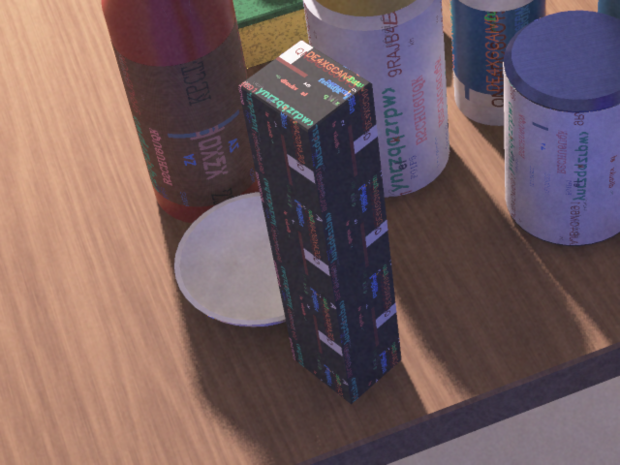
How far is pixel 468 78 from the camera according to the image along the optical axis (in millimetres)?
831

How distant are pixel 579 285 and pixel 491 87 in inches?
5.22

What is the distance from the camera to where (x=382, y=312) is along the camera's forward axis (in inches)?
27.75

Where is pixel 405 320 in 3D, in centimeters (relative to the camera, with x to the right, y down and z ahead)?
(5.1, 4.6, 76.3)

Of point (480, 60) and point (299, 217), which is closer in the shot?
point (299, 217)

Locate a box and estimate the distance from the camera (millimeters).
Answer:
(325,215), 624 millimeters

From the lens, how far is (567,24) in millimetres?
737

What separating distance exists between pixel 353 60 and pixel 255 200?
109 millimetres

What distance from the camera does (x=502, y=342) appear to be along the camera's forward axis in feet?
2.451

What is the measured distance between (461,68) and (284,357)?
0.204 meters

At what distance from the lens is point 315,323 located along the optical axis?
0.701 meters

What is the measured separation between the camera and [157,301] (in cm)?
79.0

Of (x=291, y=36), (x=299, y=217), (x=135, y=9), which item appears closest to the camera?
(x=299, y=217)

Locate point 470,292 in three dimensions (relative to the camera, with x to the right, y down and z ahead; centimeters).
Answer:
(8.6, 3.2, 77.1)

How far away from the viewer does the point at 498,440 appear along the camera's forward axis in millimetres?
1657

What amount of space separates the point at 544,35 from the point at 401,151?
104 mm

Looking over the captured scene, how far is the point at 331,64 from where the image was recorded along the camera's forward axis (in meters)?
0.608

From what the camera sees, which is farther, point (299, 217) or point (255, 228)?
point (255, 228)
